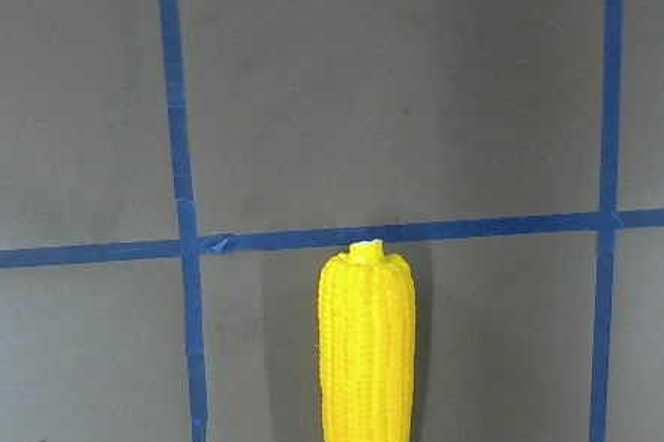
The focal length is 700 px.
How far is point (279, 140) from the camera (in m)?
0.375
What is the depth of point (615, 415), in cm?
41.4
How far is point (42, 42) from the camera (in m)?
0.360
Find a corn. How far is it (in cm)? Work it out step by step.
Pixel: (366, 288)
Endpoints: (323, 403), (411, 403)
Span in pixels = 411 - 323 = 88 px
Actual span: about 4.7 cm
Depth = focal length * actual span / span in pixels = 700 * 4.7 / 88 = 37.4 cm
